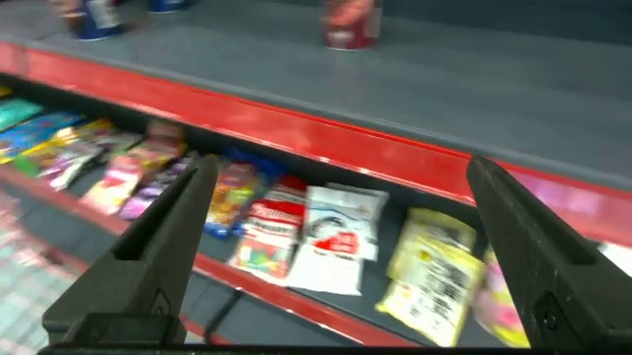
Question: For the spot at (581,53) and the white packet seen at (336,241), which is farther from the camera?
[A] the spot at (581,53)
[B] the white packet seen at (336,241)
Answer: B

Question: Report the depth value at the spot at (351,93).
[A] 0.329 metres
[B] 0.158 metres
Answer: A

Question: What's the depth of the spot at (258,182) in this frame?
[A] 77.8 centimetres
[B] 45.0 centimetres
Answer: A

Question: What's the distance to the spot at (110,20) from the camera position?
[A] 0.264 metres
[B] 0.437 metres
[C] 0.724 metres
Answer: B

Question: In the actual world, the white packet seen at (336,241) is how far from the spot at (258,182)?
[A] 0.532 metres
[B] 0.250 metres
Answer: B

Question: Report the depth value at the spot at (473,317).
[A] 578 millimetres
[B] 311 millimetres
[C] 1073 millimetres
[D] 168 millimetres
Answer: A

